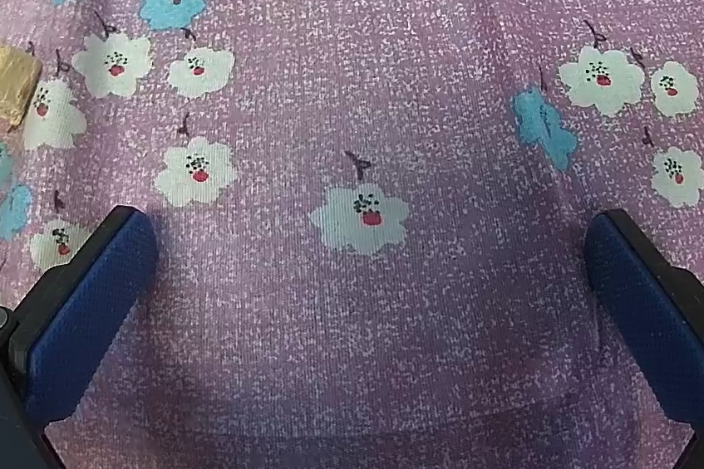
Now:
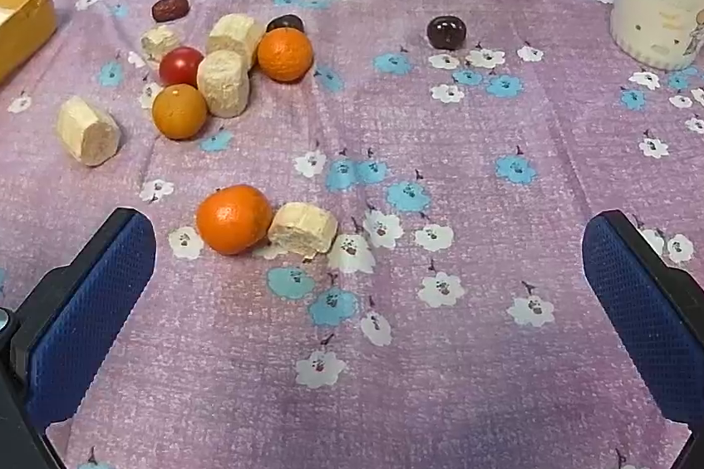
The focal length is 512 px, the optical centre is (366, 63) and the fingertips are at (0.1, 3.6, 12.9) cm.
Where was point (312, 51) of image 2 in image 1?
out of view
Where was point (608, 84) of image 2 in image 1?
out of view
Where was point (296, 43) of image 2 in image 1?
out of view
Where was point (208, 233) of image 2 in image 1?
out of view
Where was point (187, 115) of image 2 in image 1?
out of view
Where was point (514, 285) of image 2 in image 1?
[330, 159]
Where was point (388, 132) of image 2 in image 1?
out of view
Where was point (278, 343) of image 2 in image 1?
out of view
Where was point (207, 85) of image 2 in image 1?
out of view
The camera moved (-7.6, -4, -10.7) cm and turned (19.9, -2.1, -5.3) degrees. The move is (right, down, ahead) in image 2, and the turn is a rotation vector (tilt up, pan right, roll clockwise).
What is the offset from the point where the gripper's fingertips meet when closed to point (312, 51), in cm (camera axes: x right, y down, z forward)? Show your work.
Same point in image 1: out of view, so can't triangulate
Depth ≈ 32.4 cm
Right of the camera = (x − centre x) × depth / focal length = (312 − 366) × 32.4 / 512 = -3.4 cm
Down from the camera = (y − centre y) × depth / focal length = (51 − 63) × 32.4 / 512 = -0.8 cm
From the fingertips = (right, down, depth) − fingertips = (-3.4, -0.8, 32.4) − (0.1, 3.6, 12.9) = (-3.5, -4.4, 19.5) cm
Between the fingers? no
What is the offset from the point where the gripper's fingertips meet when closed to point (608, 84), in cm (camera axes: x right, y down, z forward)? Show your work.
Same point in image 1: out of view, so can't triangulate
Depth ≈ 33.5 cm
Right of the camera ≈ 17.3 cm
Down from the camera ≈ 1.4 cm
From the fingertips = (right, down, depth) − fingertips = (17.3, 1.4, 33.5) − (0.1, 3.6, 12.9) = (17.2, -2.2, 20.6) cm
Between the fingers? no
